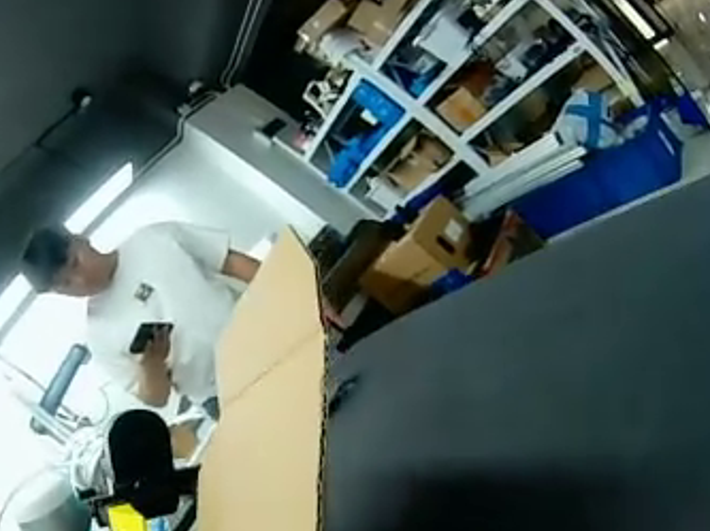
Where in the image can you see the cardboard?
(267, 414)

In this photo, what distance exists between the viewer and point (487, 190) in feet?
8.674

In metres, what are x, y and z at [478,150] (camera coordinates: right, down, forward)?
(0.803, -0.790, 2.830)

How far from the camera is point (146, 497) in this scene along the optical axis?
1.106 ft

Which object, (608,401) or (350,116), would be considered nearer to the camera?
(608,401)

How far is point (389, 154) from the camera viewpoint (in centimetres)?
332.7

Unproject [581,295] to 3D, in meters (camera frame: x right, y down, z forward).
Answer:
(0.187, 0.014, 0.340)

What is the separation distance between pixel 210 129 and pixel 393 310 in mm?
2364

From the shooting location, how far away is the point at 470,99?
253.1 centimetres

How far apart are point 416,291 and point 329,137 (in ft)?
6.386

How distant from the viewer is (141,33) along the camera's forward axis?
9.731 ft

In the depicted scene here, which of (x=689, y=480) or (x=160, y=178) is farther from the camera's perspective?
(x=160, y=178)

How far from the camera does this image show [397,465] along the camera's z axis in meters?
0.373

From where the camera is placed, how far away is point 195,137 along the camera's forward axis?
3.609 m

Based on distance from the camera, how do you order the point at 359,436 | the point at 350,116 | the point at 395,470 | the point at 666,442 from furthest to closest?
1. the point at 350,116
2. the point at 359,436
3. the point at 395,470
4. the point at 666,442

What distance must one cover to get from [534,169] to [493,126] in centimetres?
67.7

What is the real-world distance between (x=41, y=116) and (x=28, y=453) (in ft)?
8.159

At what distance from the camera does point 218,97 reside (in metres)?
3.722
